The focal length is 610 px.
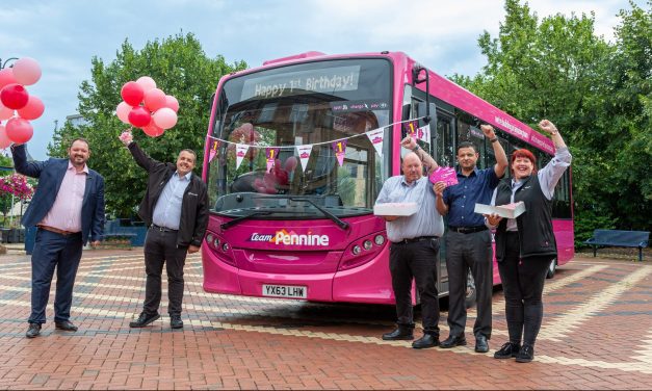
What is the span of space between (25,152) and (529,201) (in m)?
5.01

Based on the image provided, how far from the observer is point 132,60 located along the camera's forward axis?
2556cm

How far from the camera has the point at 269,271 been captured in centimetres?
675

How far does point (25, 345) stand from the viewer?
573 centimetres

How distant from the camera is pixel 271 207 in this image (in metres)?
6.71

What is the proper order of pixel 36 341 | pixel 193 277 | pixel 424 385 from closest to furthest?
pixel 424 385 → pixel 36 341 → pixel 193 277

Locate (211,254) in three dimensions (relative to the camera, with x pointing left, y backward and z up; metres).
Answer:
(1.35, -7.17, -0.69)

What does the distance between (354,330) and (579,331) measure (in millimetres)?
2539

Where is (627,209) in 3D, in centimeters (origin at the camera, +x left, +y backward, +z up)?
(-1146, -2303, -53)

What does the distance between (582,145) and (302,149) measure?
19.8 metres

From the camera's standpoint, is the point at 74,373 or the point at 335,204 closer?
the point at 74,373

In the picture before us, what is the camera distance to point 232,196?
23.2ft

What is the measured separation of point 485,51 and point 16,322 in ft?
98.8

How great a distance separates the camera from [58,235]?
6359mm

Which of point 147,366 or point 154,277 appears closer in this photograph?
point 147,366

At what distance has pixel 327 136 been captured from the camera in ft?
21.9

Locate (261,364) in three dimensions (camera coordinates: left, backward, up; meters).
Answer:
(0.54, -5.04, -1.40)

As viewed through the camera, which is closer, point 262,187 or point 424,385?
point 424,385

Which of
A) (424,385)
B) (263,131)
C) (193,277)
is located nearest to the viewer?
(424,385)

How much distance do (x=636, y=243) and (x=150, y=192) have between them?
17075 millimetres

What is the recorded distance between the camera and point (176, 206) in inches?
260

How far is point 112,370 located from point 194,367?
0.64m

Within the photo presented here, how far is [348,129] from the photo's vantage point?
6.62 metres
